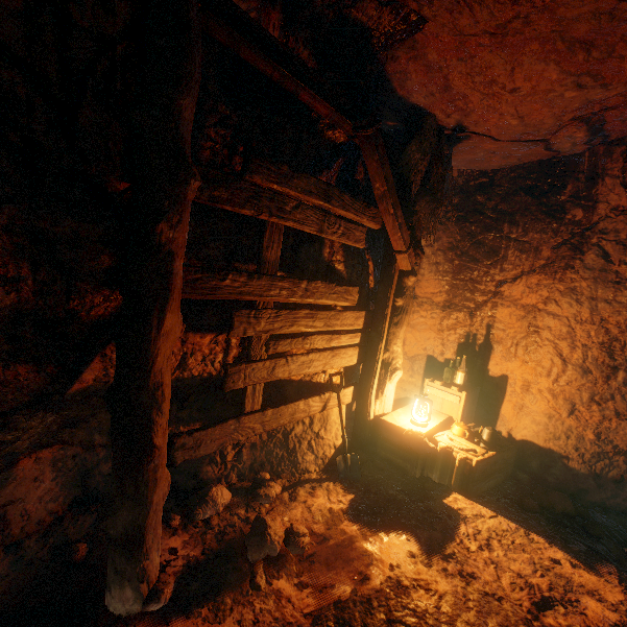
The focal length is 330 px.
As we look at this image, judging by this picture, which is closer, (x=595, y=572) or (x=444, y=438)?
(x=595, y=572)

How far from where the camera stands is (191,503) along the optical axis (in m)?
3.23

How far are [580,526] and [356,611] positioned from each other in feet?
9.87

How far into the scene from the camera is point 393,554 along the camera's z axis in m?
2.85

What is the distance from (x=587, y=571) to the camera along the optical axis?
293 centimetres

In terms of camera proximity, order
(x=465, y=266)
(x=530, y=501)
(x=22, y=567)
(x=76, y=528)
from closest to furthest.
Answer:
(x=22, y=567) → (x=76, y=528) → (x=530, y=501) → (x=465, y=266)

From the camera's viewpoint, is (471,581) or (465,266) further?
(465,266)

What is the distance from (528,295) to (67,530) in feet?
20.2

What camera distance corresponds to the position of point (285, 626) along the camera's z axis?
7.75 ft

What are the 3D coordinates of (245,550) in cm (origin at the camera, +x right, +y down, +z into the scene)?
(-59, 209, 290)

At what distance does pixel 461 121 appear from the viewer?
403cm

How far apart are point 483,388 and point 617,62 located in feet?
14.4

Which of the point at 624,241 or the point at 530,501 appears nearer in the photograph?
the point at 530,501

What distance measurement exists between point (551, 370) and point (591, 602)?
275 cm

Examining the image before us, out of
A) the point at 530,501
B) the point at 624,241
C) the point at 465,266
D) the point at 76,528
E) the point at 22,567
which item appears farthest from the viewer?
the point at 465,266

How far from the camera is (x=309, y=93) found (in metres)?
2.75

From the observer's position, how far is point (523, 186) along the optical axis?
16.8 ft

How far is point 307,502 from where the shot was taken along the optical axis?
3526 millimetres

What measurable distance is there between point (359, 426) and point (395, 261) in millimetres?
2306

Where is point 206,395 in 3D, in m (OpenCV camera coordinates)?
(-1.14, 0.88, 3.56)

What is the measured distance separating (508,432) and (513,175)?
3.99 metres

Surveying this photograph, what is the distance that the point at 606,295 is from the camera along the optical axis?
428cm

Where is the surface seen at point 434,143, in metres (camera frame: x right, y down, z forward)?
(1.52, -2.13, 4.20)
